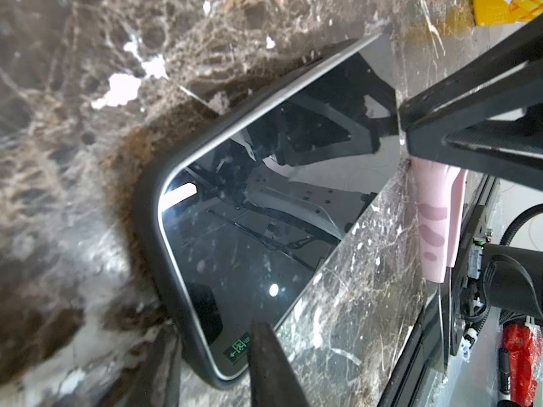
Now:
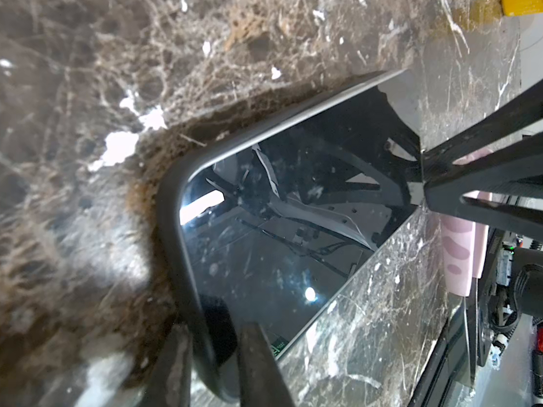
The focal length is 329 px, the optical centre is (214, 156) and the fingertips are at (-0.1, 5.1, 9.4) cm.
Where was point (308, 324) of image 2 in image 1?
[296, 296]
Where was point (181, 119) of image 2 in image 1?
[181, 72]
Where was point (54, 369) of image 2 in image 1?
[51, 301]
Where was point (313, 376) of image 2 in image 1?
[298, 345]
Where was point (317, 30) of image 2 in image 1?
[308, 8]
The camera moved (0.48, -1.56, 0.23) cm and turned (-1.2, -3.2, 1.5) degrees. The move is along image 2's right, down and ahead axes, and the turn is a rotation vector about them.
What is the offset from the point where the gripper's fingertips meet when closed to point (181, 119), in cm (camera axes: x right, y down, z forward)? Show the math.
Same point in image 1: (181, 72)
Lens distortion: small
With the camera's turn undone = (181, 72) rotated by (1.2, 3.2, -1.5) degrees = (197, 66)
Shift in y = 66 − 119 = -53 px
Pixels from centre = 66 − 156 = -90 px
Depth = (focal length × move down − pixels from centre × move ahead) ÷ shift = (329 × (-1.56) − (-90) × 0.23) ÷ (-53) = (-513.24 − (-20.7)) ÷ (-53) = -492.54 ÷ (-53) = 9.3 cm
Right of the camera = (x − centre x) × depth ÷ focal length = (181 − 214) × 9.3 ÷ 329 = -0.9 cm
Down from the camera = (y − centre y) × depth ÷ focal length = (119 − 156) × 9.3 ÷ 329 = -1.0 cm
From the fingertips = (right, down, depth) − fingertips = (-0.9, -1.0, 9.3) − (-0.1, 5.1, 9.4) = (-0.8, -6.1, -0.1) cm
Between the fingers? no
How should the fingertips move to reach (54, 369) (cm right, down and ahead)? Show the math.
Same point in image 1: (51, 301)
Lens distortion: small
With the camera's turn undone = (51, 301) rotated by (1.2, 3.2, -1.5) degrees = (78, 293)
Shift in y = 293 − 369 = -76 px
Pixels from centre = 293 − 156 = 137 px
Depth = (focal length × move down − pixels from centre × move ahead) ÷ shift = (329 × (-1.56) − 137 × 0.23) ÷ (-76) = (-513.24 − 31.51) ÷ (-76) = -544.75 ÷ (-76) = 7.2 cm
Right of the camera ≈ -3.5 cm
Down from the camera ≈ 4.3 cm
From the fingertips = (right, down, depth) − fingertips = (-3.5, 4.3, 7.2) − (-0.1, 5.1, 9.4) = (-3.4, -0.8, -2.2) cm
Between the fingers? maybe
